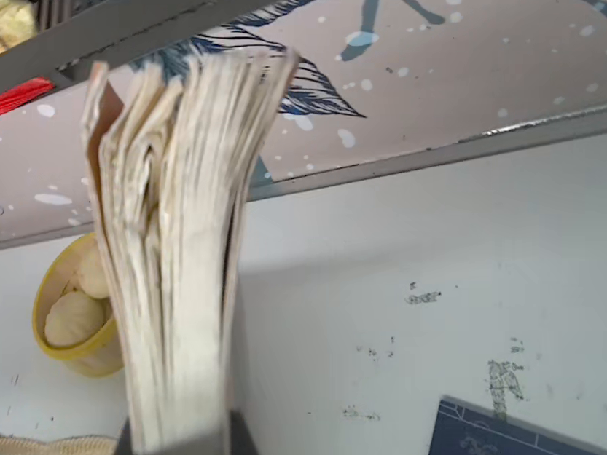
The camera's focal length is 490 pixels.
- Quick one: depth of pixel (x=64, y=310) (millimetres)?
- 582mm
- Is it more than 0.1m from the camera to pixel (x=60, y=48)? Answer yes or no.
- Yes
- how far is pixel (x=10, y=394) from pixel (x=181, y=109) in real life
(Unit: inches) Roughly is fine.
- 28in
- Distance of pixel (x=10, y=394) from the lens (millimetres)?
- 638mm
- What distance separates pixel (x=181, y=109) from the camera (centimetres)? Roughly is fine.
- 8cm
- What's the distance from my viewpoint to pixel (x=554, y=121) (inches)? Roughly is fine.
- 23in
